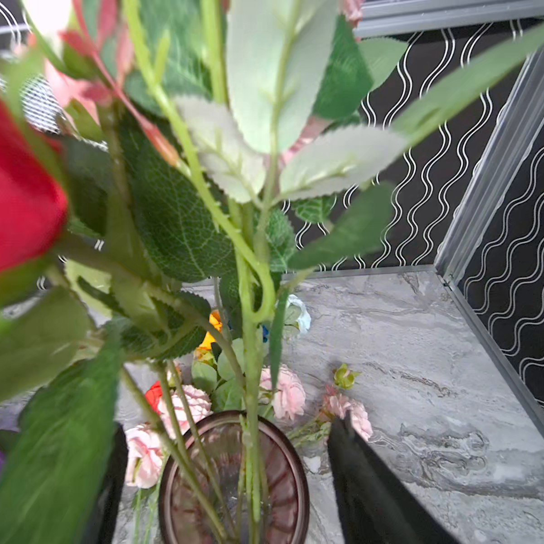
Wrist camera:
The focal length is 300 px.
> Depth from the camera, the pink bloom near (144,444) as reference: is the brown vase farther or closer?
closer
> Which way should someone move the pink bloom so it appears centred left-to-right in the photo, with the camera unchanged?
right
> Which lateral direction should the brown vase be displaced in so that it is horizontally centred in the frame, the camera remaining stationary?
right
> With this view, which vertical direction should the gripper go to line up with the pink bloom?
down
